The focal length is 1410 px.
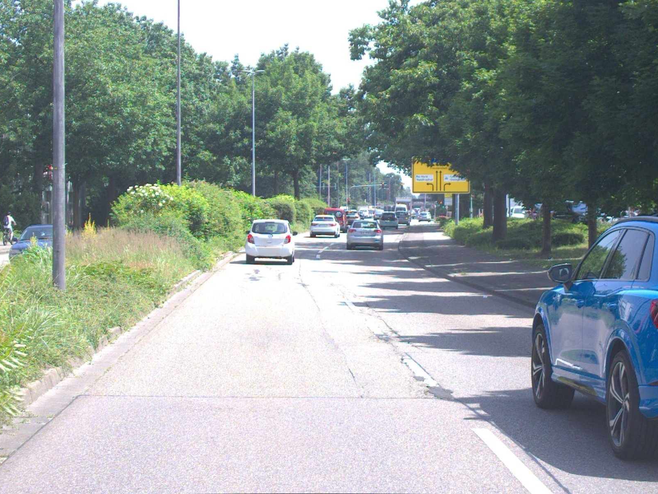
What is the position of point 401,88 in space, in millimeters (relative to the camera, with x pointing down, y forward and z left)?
(-6383, 57313, -2933)

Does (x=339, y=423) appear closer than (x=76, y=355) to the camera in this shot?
Yes

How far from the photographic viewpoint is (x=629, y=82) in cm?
2673

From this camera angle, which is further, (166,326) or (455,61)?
(455,61)

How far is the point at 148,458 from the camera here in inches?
361

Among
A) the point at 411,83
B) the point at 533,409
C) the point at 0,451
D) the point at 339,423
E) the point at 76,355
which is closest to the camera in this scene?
the point at 0,451

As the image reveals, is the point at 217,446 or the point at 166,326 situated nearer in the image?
the point at 217,446

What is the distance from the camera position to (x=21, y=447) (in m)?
9.63

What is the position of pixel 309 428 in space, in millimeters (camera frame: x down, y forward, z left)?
(1351, 10578, 144)

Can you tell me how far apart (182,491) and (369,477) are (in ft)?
4.01

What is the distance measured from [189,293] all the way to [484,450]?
65.4 feet

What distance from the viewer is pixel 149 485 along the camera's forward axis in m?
8.24

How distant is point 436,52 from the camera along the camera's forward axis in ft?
179

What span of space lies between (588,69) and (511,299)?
5.50 meters

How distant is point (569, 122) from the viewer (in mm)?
29225

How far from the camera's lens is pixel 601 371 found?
1009 centimetres

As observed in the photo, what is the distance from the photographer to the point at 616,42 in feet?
97.2

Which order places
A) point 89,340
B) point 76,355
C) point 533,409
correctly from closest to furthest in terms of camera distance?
1. point 533,409
2. point 76,355
3. point 89,340

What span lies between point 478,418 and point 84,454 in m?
3.54

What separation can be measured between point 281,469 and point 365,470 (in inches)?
21.2

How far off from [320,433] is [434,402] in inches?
94.6

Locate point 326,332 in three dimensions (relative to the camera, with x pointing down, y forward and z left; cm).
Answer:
(122, 2033, 4)

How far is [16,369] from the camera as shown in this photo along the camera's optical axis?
11045 millimetres
